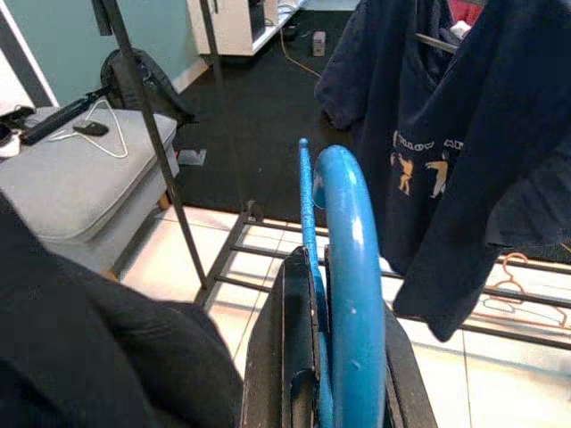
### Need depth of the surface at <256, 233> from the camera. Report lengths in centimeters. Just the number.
126

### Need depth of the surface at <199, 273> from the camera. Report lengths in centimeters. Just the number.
89

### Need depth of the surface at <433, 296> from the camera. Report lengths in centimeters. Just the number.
58

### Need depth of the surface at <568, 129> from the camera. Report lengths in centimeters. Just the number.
33

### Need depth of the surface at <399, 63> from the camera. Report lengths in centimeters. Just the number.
48

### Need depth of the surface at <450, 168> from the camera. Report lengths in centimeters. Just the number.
50

